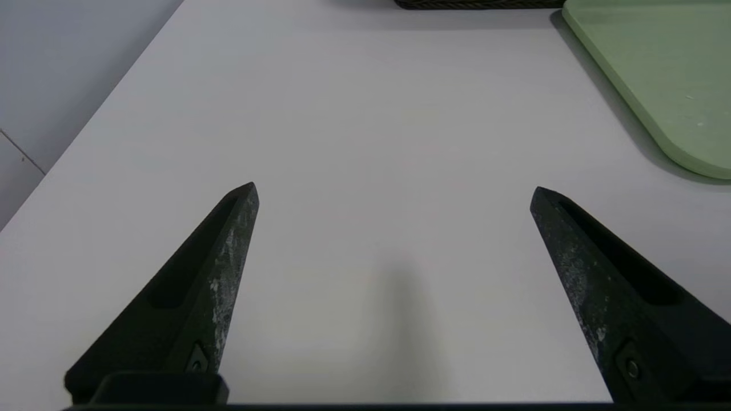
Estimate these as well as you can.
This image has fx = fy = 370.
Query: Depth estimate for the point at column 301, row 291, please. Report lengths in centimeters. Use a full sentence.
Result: The point at column 301, row 291 lies at roughly 19.1 cm from the camera.
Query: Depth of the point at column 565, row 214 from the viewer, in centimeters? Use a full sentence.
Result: The camera sees the point at column 565, row 214 at a depth of 10.4 cm.
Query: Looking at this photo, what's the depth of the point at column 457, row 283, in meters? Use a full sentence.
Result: The range from the camera to the point at column 457, row 283 is 0.192 m.
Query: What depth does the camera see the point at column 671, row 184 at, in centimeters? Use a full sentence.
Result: The range from the camera to the point at column 671, row 184 is 23.2 cm.
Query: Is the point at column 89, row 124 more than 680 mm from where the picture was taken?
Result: No.
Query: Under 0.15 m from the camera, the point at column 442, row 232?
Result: No.
